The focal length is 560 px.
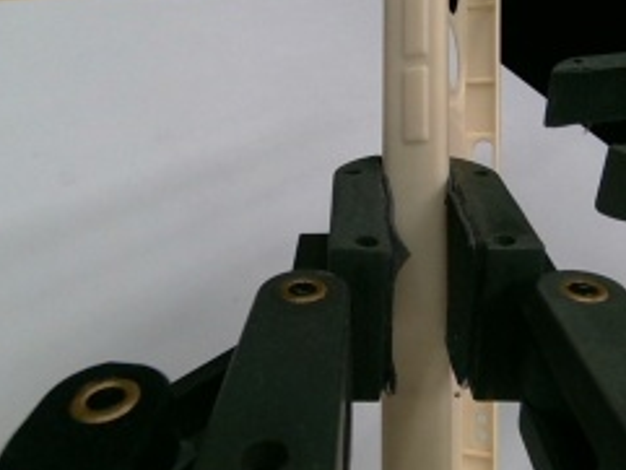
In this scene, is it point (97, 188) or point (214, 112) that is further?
point (214, 112)

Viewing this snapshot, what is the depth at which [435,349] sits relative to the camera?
0.10 metres

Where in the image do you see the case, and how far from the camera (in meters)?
(416, 66), 0.098 meters

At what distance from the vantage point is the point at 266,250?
0.28m

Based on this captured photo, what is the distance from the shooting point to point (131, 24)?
1.200 ft

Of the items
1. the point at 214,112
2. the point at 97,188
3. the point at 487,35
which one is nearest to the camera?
the point at 487,35

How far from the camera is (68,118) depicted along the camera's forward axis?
0.29 meters

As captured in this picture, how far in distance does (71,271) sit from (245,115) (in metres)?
0.15

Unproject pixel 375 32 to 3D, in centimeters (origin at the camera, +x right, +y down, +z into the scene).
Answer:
(5.5, -17.6, 47.7)

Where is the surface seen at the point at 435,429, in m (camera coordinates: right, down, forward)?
(0.022, 0.034, 0.099)

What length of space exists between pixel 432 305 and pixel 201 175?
0.22m

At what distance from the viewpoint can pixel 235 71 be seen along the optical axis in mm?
370

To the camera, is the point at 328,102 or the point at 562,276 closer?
the point at 562,276

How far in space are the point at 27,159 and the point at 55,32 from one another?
0.354 ft

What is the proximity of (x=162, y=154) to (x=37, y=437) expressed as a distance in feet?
0.83

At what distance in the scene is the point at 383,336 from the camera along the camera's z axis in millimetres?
84

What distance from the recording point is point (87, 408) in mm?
62

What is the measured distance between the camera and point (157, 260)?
255mm
